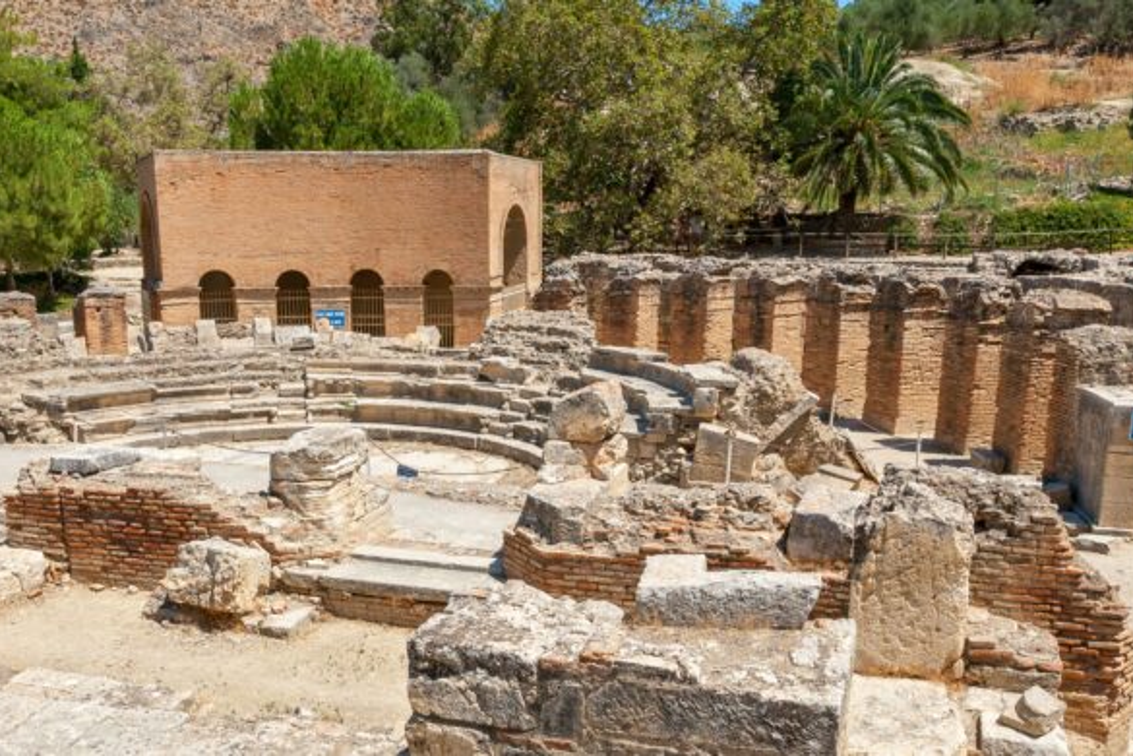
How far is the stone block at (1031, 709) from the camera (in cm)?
519.5
